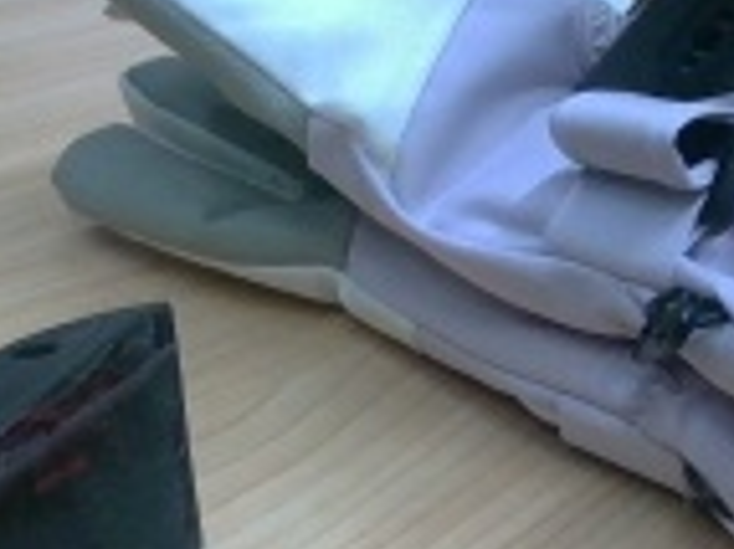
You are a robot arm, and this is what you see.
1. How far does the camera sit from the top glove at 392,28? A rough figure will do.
22 centimeters
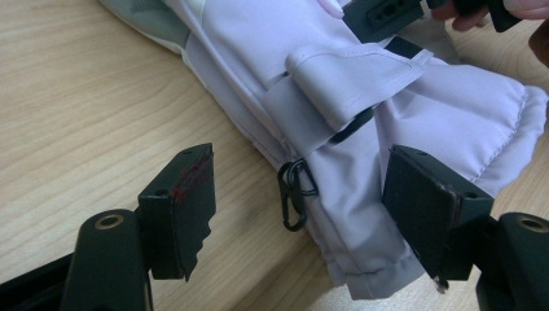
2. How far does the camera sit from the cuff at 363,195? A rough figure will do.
9 centimeters
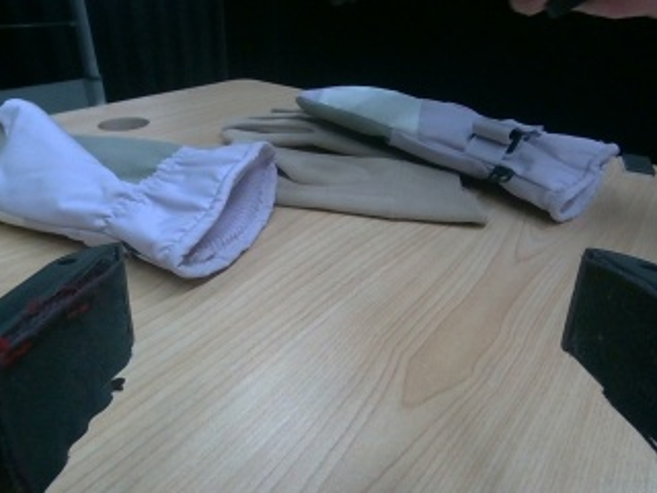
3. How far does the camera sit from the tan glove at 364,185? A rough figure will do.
34 centimeters
